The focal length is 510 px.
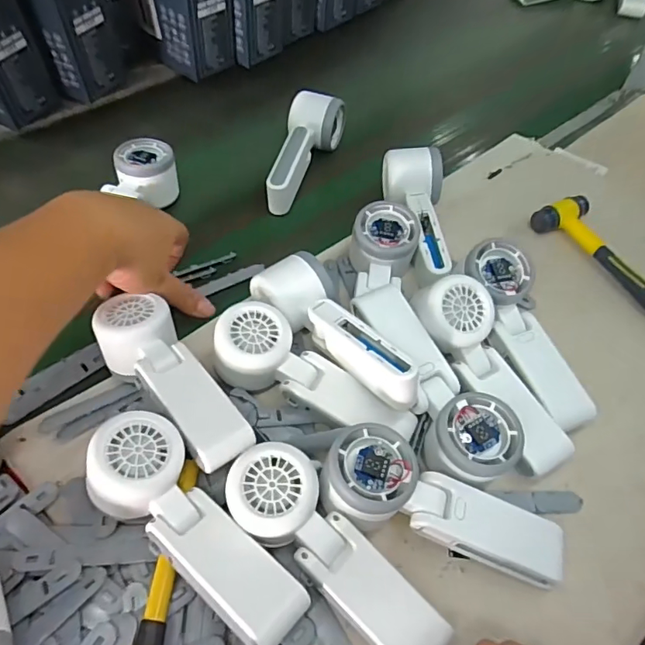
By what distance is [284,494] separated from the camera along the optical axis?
1.018ft

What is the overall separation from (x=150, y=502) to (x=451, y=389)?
0.741 ft

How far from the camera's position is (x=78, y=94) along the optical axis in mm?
621

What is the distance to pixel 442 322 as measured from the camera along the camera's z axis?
389mm

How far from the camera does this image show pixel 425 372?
15.11 inches

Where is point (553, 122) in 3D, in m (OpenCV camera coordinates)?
(0.293, -0.253, 0.656)

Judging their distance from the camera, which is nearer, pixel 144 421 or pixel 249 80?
pixel 144 421

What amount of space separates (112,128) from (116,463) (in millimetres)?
489

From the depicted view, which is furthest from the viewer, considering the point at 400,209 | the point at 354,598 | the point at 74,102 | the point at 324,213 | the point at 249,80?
the point at 249,80

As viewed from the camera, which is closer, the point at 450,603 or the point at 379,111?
the point at 450,603

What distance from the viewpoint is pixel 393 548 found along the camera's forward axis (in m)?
0.348

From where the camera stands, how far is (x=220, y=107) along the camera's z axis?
26.29 inches

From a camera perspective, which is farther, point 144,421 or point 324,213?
point 324,213

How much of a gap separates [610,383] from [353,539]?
0.254 meters

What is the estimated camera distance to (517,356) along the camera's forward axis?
16.33 inches

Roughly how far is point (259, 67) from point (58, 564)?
0.650m

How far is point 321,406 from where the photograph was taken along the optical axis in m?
0.373

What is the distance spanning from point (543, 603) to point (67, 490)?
33.3cm

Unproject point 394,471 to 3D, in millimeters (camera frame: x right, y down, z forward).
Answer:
(47, 98, 329)

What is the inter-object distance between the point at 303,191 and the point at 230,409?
0.309 meters

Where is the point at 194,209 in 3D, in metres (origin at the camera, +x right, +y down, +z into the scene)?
(-0.138, -0.121, 0.541)

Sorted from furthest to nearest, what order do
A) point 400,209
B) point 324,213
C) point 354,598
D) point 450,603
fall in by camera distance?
1. point 324,213
2. point 400,209
3. point 450,603
4. point 354,598

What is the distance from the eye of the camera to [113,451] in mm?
306
